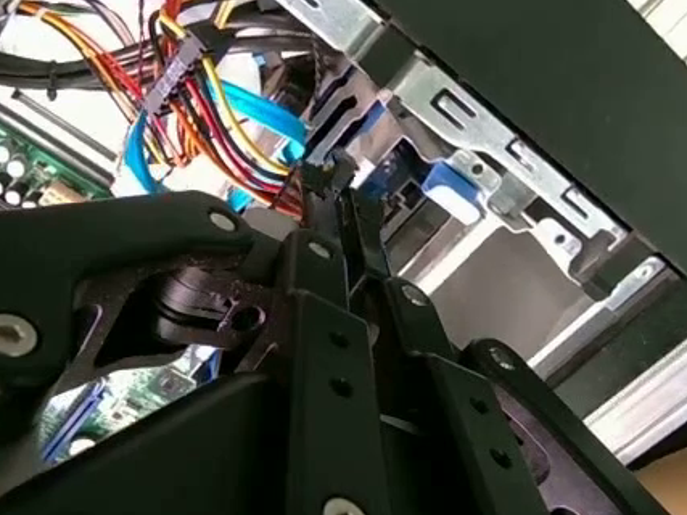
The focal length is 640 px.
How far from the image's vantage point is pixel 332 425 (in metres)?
0.075

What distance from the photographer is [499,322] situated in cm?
25.5

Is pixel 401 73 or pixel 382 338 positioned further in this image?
pixel 401 73

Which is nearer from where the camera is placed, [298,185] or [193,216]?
[193,216]

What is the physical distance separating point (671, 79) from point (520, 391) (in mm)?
93

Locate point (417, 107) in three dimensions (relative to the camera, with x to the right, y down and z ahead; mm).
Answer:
(18, -37, 159)

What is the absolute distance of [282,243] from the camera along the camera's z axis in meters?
0.122

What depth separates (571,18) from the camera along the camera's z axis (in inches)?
5.87

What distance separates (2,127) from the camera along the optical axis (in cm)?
29.6

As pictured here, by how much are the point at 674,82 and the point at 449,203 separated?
6.1 cm

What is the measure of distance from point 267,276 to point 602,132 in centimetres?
9.8

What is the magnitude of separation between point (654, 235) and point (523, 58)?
65 millimetres

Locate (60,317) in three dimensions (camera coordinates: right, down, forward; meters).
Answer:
(-0.033, 0.007, 0.071)

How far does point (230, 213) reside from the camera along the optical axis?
11.4 centimetres

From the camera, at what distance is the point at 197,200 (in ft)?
0.364

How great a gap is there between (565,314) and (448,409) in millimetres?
140

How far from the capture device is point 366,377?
88mm

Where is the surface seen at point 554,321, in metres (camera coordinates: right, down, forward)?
(0.072, 0.022, 0.225)

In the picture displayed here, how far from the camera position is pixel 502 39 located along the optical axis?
0.150m

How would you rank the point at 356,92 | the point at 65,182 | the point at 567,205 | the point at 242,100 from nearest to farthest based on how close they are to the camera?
the point at 567,205 < the point at 242,100 < the point at 356,92 < the point at 65,182

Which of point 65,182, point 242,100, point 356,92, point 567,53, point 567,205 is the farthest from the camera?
point 65,182

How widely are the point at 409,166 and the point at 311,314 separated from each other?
10.1 centimetres
